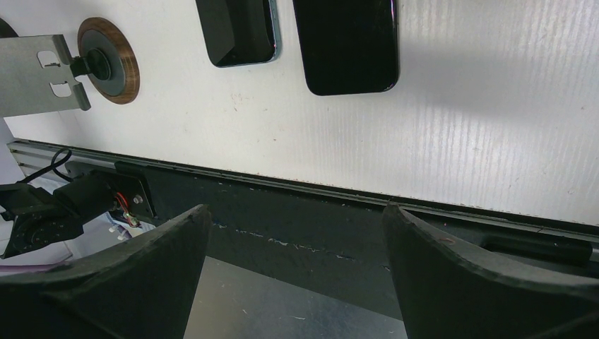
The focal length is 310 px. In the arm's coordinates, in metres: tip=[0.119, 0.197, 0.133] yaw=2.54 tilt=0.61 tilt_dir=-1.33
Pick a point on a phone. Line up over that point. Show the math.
Phone: at (346, 27)
Going straight down, the gripper lands at: (369, 131)
Offset right in the image ≈ -0.022 m
Offset up in the image ≈ 0.076 m
Image right, in the arm's axes = (cos(yaw), sin(yaw)) = (cos(2.54), sin(2.54)) = (-0.824, 0.566)
Image up, in the arm's axes = (-sin(yaw), cos(yaw)) = (-0.566, -0.824)
Move = offset right × image right + offset up × image up = -0.022 × (-0.824, 0.566) + 0.076 × (-0.566, -0.824) = (-0.025, -0.075) m
Target = tip + move = (0.119, 0.197) + (-0.025, -0.075) = (0.094, 0.122) m
Length of the move = √((-0.025)² + (-0.075)²) = 0.079 m
Lined up already (within 0.02 m)? 0.079 ≥ 0.02, so no
